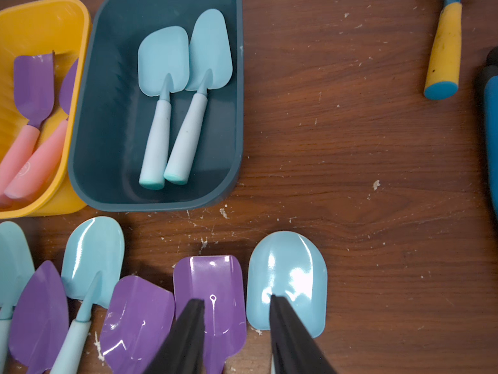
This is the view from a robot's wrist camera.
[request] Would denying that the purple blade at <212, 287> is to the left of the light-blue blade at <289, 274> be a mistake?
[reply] yes
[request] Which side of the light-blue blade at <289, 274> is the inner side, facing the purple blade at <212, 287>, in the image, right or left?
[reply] left
